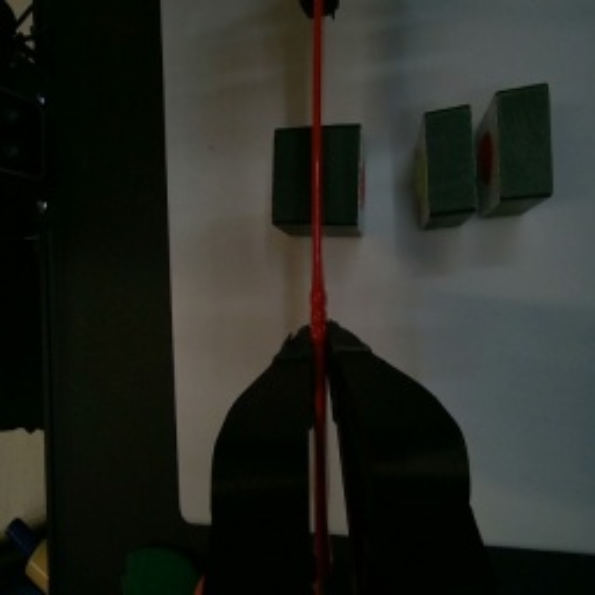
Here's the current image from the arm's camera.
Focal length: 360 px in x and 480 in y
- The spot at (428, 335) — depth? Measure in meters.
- 0.200 m
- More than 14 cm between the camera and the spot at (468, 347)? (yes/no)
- yes
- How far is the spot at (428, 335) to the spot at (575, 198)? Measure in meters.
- 0.089 m
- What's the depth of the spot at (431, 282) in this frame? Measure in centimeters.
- 20.1 cm
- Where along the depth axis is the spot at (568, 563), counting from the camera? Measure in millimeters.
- 181 mm
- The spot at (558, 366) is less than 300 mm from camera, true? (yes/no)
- yes
